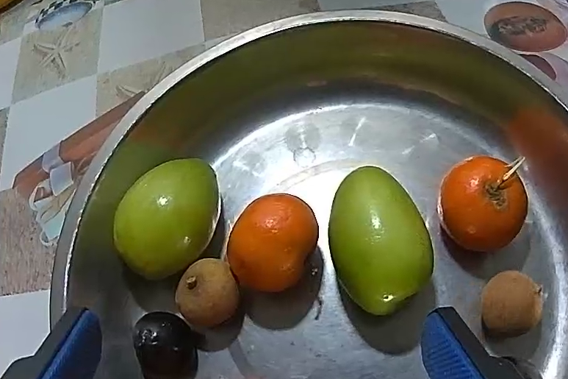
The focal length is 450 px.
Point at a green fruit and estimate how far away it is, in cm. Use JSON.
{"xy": [380, 243], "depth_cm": 14.7}
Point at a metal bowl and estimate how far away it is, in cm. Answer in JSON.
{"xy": [298, 101], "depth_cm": 20.9}
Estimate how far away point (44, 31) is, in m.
0.277
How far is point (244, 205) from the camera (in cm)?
19.6
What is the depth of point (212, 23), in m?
0.246
